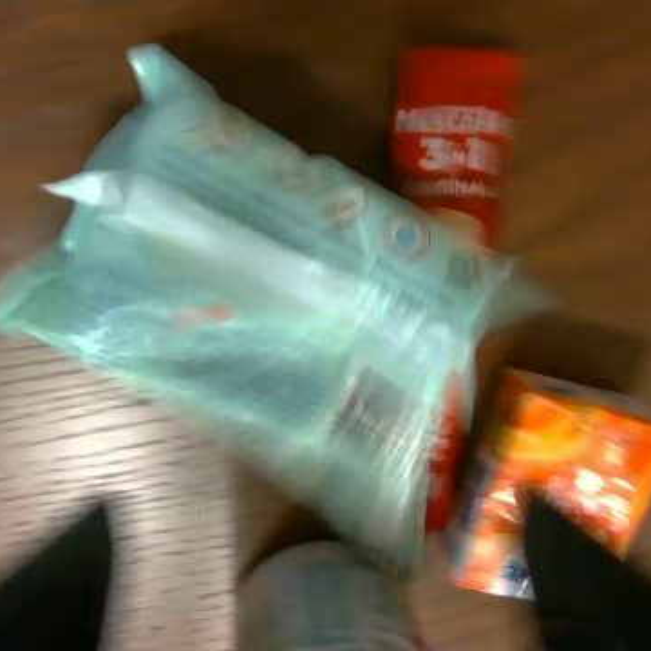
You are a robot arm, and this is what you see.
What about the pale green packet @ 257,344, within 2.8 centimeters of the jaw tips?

nope

